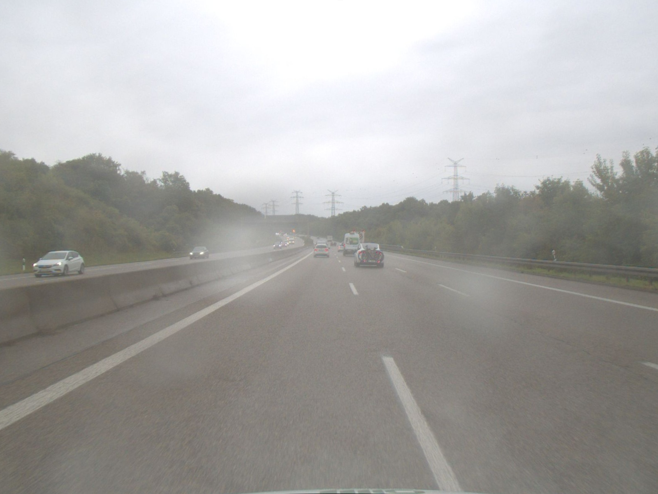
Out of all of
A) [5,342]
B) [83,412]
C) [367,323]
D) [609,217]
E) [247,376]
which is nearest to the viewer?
[83,412]

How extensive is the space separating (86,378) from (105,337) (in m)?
3.46

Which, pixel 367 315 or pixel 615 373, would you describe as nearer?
pixel 615 373

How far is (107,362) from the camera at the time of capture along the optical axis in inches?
342

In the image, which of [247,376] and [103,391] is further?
[247,376]

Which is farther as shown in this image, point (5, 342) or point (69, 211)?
point (69, 211)

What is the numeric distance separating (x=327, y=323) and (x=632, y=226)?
26.4 m

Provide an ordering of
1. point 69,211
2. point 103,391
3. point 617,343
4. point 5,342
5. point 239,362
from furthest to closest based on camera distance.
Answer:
point 69,211 > point 617,343 > point 5,342 > point 239,362 > point 103,391

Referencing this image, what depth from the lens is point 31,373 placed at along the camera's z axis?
801 cm

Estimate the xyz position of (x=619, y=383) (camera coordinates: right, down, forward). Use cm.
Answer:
(334, 149, 758)

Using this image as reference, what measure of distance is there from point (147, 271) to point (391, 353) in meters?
10.4

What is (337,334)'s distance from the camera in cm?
1181

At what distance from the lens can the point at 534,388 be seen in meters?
7.26

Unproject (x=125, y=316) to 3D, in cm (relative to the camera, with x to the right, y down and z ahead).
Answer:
(-448, 145, 1469)

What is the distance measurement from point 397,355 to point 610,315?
7.62 meters

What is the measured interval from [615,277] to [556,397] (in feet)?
86.4

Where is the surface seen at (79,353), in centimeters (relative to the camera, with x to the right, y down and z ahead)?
(-356, 145, 953)

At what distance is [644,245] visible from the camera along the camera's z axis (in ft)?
107

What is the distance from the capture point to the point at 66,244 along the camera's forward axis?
6687cm

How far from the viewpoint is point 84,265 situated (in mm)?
42761

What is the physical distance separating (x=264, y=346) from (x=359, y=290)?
12.8 m

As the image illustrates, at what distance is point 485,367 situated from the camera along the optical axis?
8575 millimetres

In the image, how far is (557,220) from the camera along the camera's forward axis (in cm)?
4502
